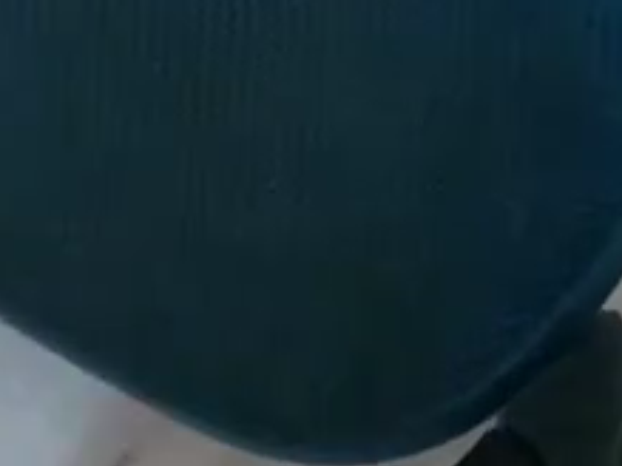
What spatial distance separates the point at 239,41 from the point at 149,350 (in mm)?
39

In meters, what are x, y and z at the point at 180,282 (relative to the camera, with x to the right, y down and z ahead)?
(-0.015, 0.006, 0.120)

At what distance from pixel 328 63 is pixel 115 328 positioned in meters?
0.041

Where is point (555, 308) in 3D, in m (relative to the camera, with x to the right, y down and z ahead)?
(0.030, 0.009, 0.110)

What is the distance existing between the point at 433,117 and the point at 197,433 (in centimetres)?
5.0

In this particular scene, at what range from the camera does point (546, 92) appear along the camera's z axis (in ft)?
0.358

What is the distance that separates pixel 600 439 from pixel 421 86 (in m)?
0.056

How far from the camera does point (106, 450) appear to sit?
126 millimetres

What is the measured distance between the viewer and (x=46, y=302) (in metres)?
0.123

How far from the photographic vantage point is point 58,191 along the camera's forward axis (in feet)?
0.400

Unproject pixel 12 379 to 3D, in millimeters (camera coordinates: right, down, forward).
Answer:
(-35, 18, 128)

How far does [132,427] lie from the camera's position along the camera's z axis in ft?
0.411

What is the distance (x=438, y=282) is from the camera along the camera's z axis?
0.113 meters

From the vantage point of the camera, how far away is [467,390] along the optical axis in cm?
11.3

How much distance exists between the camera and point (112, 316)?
12.1 cm

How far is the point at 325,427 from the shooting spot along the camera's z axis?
0.117 metres
